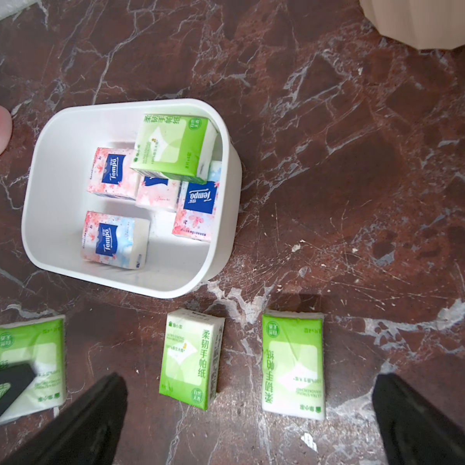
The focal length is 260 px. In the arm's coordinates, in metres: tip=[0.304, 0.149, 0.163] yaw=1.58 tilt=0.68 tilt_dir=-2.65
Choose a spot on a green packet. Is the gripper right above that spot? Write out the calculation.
Green packet: pixel (292, 331)
Where the gripper would land: (306, 319)
Error right in the picture ≈ -0.011 m
Error up in the picture ≈ -0.009 m
Picture right, in the arm's axes = (cos(yaw), sin(yaw)) = (cos(1.58), sin(1.58)) = (-0.009, 1.000)
Picture up, in the arm's axes = (-sin(yaw), cos(yaw)) = (-1.000, -0.009)
Move = error right * picture right + error up * picture up = -0.011 * (-0.009, 1.000) + (-0.009) * (-1.000, -0.009) = (0.009, -0.011) m
Target = tip + move = (0.304, 0.149) + (0.009, -0.011) = (0.313, 0.138) m
Distance to move = sqrt(0.009^2 + (-0.011)^2) = 0.014 m
Lined up (within 0.02 m)? 0.014 < 0.02, so yes
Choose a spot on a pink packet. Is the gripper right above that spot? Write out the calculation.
Pink packet: pixel (114, 179)
Where the gripper would land: (306, 319)
Error right in the picture ≈ -0.209 m
Error up in the picture ≈ 0.131 m
Picture right, in the arm's axes = (cos(yaw), sin(yaw)) = (cos(1.58), sin(1.58)) = (-0.009, 1.000)
Picture up, in the arm's axes = (-sin(yaw), cos(yaw)) = (-1.000, -0.009)
Move = error right * picture right + error up * picture up = -0.209 * (-0.009, 1.000) + 0.131 * (-1.000, -0.009) = (-0.129, -0.210) m
Target = tip + move = (0.304, 0.149) + (-0.129, -0.210) = (0.175, -0.061) m
Distance to move = sqrt((-0.129)^2 + (-0.210)^2) = 0.246 m
Lined up (within 0.02 m)? 0.246 >= 0.02, so no
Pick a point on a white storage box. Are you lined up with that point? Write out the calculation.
White storage box: pixel (184, 262)
Where the gripper would land: (306, 319)
Error right in the picture ≈ -0.134 m
Error up in the picture ≈ 0.045 m
Picture right, in the arm's axes = (cos(yaw), sin(yaw)) = (cos(1.58), sin(1.58)) = (-0.009, 1.000)
Picture up, in the arm's axes = (-sin(yaw), cos(yaw)) = (-1.000, -0.009)
Move = error right * picture right + error up * picture up = -0.134 * (-0.009, 1.000) + 0.045 * (-1.000, -0.009) = (-0.044, -0.134) m
Target = tip + move = (0.304, 0.149) + (-0.044, -0.134) = (0.260, 0.015) m
Distance to move = sqrt((-0.044)^2 + (-0.134)^2) = 0.141 m
Lined up (within 0.02 m)? 0.141 >= 0.02, so no
